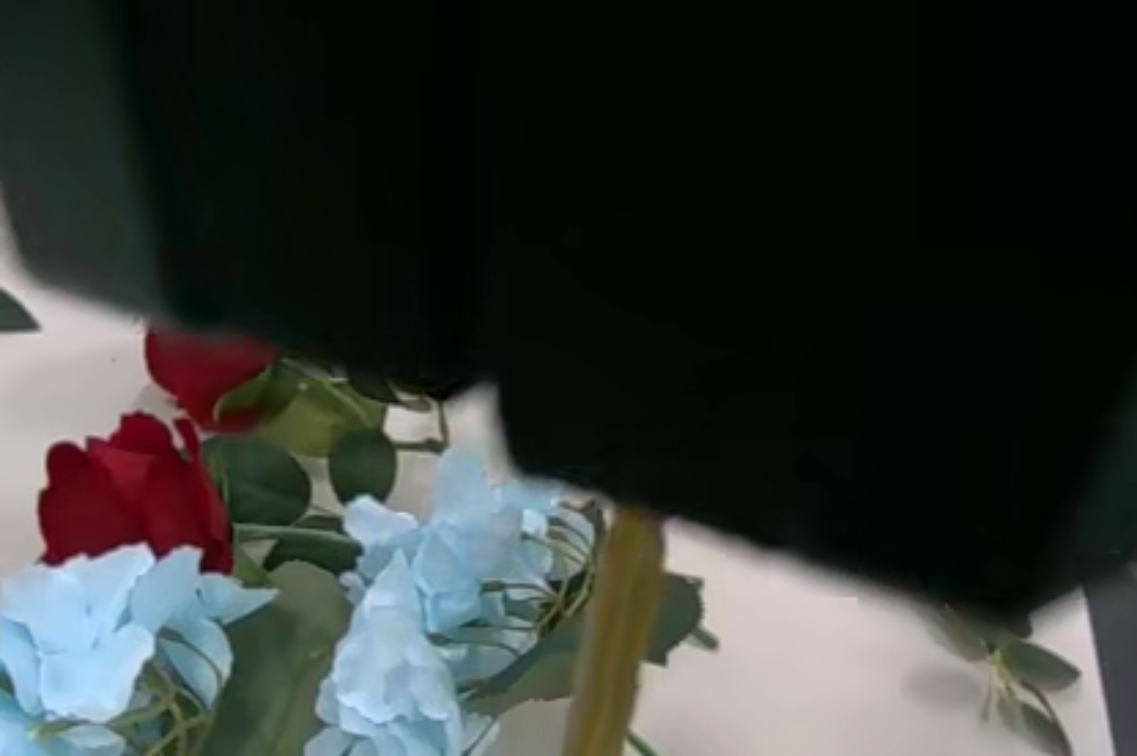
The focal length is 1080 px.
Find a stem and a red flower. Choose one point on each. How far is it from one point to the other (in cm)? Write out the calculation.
Stem: pixel (650, 754), depth ≈ 43.8 cm
Red flower: pixel (138, 480), depth ≈ 38.6 cm
Offset in the image plane ≈ 21.8 cm
Depth offset = 43.8 - 38.6 = 5.2 cm
Distance = √(offset in the image plane² + depth offset²) = √(21.8² + 5.2²) = 22.4 cm
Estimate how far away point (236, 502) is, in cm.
46.1
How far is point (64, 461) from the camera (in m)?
0.398
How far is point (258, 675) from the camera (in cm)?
38.0
